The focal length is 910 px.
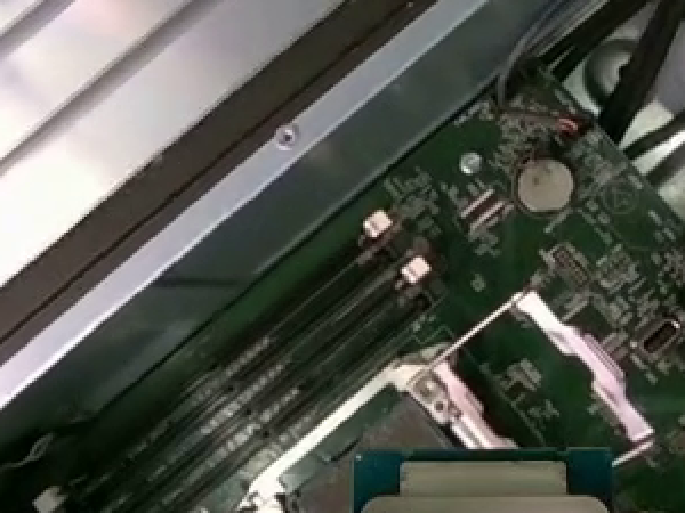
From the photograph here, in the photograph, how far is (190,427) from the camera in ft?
1.09

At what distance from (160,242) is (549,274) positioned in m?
0.17

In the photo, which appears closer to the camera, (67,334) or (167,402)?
(67,334)

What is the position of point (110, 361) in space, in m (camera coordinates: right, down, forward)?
(-0.073, 0.033, 0.299)

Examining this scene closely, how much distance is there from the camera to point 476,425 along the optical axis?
1.018 ft

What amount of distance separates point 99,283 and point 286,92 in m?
0.05

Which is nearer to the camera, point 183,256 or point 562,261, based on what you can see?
point 183,256

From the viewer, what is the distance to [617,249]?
12.45 inches

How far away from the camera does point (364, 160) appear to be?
299mm

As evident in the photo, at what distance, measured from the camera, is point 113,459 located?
33.4 centimetres

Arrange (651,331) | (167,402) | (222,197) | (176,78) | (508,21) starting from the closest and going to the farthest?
(222,197) < (508,21) < (651,331) < (167,402) < (176,78)

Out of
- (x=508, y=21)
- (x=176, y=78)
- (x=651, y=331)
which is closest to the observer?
(x=508, y=21)

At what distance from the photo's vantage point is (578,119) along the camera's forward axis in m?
0.31

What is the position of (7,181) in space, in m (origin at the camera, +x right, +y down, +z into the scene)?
(-0.131, -0.030, 0.367)

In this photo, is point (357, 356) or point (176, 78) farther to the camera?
point (176, 78)

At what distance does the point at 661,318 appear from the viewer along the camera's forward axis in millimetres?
307

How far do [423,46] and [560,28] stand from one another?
15.8cm

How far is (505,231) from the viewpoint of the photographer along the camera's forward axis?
1.055 ft

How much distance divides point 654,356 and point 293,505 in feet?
0.45

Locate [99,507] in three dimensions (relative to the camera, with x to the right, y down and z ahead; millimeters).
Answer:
(-85, 88, 331)

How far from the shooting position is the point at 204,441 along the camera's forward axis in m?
0.33

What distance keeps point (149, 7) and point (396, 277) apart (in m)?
0.15

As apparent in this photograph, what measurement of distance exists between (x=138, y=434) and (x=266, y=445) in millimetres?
46
